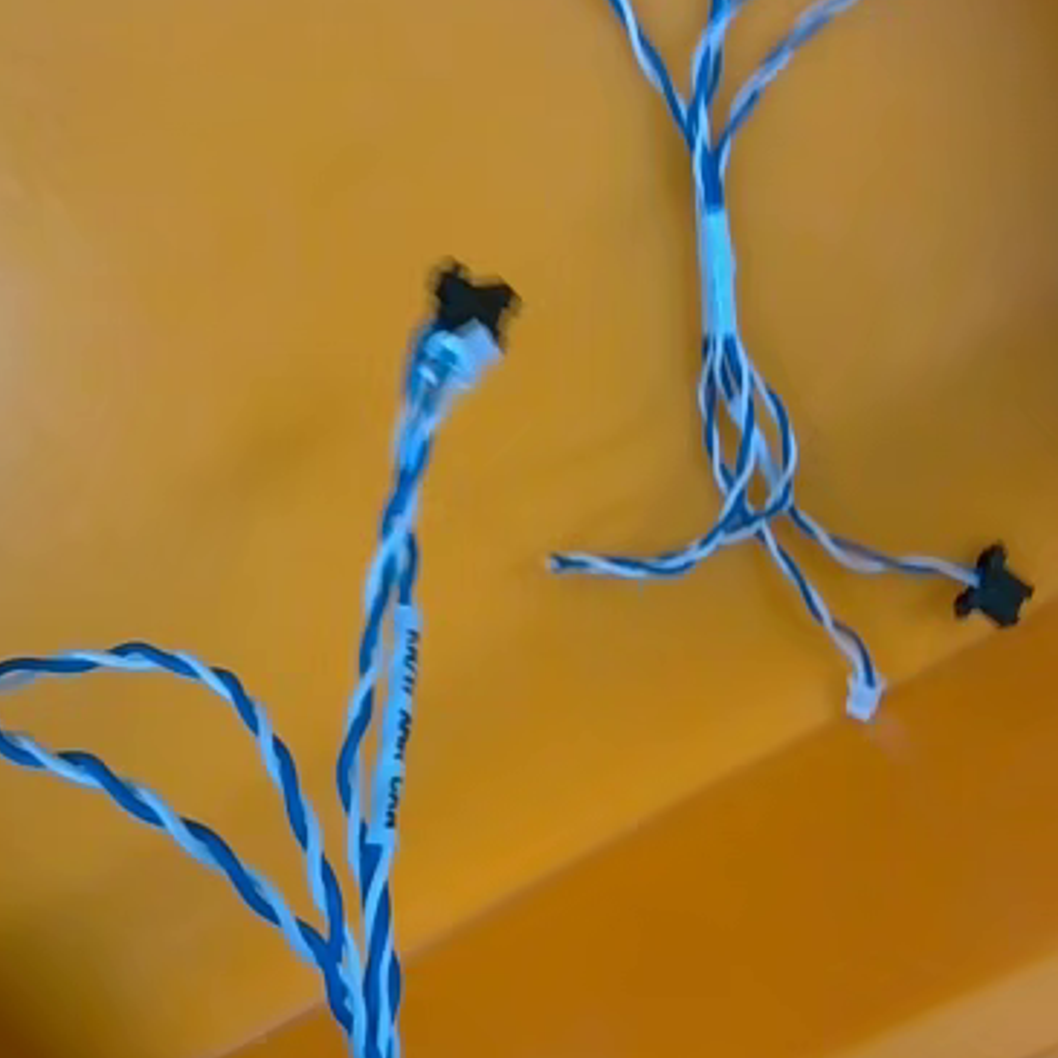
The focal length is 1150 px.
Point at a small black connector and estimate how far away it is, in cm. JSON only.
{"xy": [998, 595], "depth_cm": 19.5}
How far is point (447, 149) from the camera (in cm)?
17.5
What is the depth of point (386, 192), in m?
0.177
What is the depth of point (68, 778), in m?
0.215
